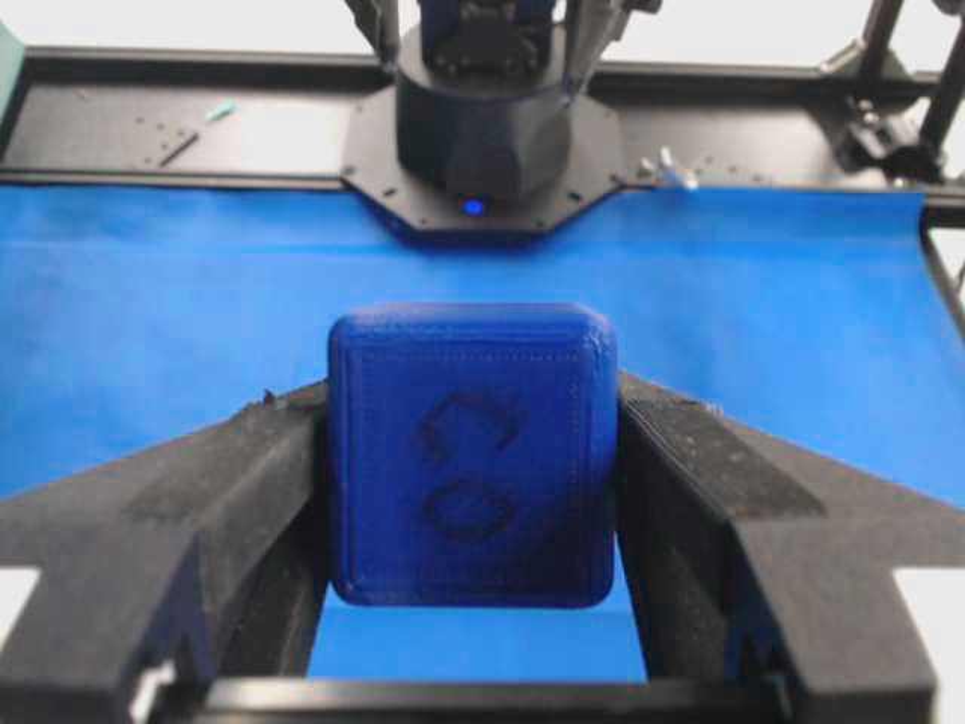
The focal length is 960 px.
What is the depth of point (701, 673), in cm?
11.8
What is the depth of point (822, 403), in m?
0.565
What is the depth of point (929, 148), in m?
0.733
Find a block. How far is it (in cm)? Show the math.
Position in the image: (471, 454)
Opposite edges: (472, 303), (472, 607)
Size in pixels = 607 − 303 = 304 px
Actual size ≈ 4.2 cm
Depth = focal length × actual size / size in pixels = 960 × 4.2 / 304 = 13.3 cm
